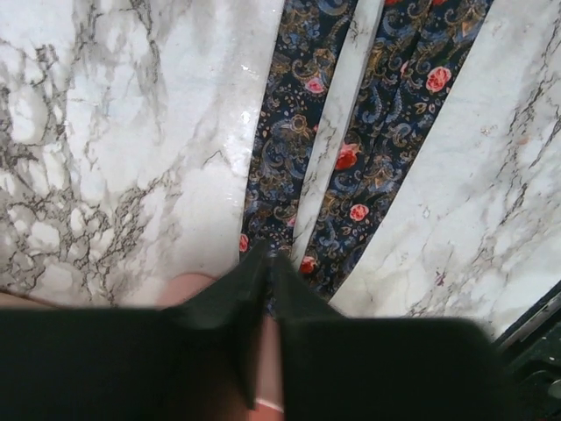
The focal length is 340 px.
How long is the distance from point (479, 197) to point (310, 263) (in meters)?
0.116

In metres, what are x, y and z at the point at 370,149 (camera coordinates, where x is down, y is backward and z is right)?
(-0.037, -0.197, 0.050)

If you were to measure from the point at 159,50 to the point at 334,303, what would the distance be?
0.207 meters

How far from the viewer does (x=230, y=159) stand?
0.685 feet

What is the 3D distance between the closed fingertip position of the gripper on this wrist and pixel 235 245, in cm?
9.8

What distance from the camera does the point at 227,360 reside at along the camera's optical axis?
0.050m

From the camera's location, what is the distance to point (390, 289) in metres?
0.255

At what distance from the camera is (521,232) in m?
0.220

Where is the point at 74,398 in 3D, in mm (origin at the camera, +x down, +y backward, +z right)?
(16, -30, -18)

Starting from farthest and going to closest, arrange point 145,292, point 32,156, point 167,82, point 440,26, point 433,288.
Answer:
1. point 145,292
2. point 433,288
3. point 32,156
4. point 167,82
5. point 440,26

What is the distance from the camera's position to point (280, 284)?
9.7 centimetres

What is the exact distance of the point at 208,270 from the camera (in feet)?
0.847

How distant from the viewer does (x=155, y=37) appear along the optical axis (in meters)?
0.176

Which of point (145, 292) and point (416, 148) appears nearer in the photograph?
point (416, 148)

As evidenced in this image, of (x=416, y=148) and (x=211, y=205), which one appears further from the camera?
(x=211, y=205)

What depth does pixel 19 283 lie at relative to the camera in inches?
11.15

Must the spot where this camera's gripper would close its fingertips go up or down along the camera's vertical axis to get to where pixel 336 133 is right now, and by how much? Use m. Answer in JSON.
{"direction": "up", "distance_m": 0.065}

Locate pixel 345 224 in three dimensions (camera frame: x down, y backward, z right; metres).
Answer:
(0.007, -0.220, 0.040)

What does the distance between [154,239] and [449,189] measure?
20.0cm

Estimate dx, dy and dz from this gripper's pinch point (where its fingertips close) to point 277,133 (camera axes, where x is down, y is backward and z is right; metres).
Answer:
(-0.065, -0.048, 0.003)

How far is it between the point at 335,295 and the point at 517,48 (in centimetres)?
18.7

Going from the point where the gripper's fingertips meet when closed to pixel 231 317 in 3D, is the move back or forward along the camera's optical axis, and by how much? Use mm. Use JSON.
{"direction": "back", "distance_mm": 79}

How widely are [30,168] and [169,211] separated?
0.309 feet

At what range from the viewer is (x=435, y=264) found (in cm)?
23.9

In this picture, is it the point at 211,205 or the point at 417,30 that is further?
the point at 211,205

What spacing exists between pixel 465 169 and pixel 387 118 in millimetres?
59

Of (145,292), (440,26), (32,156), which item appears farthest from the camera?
(145,292)
